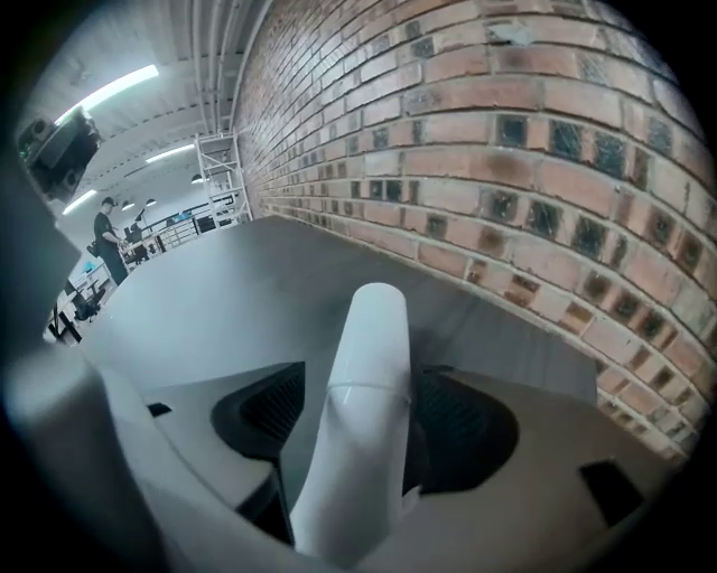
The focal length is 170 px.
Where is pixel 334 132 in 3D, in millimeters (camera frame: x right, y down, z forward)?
(-71, -442, 399)

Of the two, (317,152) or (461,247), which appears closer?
(461,247)

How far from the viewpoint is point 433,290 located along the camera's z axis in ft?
0.78

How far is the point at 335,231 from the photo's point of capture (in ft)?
1.99

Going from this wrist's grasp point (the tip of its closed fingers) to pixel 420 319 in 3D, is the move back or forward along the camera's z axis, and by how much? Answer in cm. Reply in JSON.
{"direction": "forward", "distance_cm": 8.5}

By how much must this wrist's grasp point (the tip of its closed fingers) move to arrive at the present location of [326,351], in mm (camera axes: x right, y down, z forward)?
(-25, 17, 53)

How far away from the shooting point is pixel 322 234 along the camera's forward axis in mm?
479

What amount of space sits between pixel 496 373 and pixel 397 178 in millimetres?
374

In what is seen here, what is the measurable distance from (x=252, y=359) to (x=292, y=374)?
0.11 metres

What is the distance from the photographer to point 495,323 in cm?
17.2

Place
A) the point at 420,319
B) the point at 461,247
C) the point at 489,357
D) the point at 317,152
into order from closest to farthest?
1. the point at 489,357
2. the point at 420,319
3. the point at 461,247
4. the point at 317,152

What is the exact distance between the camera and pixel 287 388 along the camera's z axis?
6.9 cm

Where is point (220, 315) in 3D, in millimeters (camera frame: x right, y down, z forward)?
(-203, 49, 205)

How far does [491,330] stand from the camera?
0.17 metres

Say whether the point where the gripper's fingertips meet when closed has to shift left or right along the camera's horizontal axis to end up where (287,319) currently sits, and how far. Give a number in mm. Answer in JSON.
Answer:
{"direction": "left", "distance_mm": 82}

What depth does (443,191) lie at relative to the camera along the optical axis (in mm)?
264

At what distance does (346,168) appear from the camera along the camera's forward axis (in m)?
0.43

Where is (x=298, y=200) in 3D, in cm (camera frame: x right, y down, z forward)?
(-30.0, -40.6, 77.1)

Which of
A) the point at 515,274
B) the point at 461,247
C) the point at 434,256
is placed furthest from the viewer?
the point at 434,256

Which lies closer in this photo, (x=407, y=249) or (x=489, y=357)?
(x=489, y=357)

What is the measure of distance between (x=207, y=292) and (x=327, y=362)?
0.916 feet

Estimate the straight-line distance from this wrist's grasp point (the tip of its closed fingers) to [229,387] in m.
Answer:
0.07

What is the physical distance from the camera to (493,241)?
229 millimetres

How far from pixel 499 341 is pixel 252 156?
211.7 cm

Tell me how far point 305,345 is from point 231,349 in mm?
90

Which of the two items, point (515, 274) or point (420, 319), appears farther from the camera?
point (515, 274)

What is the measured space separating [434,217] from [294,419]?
35.2cm
